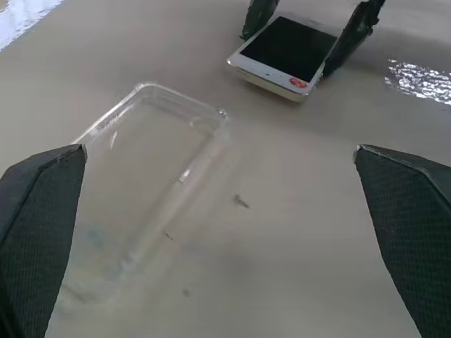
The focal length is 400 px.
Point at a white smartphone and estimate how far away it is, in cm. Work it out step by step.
Position in the image: (282, 59)
Edge pixels: (248, 40), (321, 71)
Span in pixels = sqrt((321 - 248)^2 + (71 - 40)^2) = 79 px
Actual span ≈ 5.4 cm
Depth = focal length * actual span / span in pixels = 400 * 5.4 / 79 = 27.3 cm
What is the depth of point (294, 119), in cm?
23.5
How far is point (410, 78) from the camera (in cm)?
28.0
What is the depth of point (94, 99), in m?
0.231
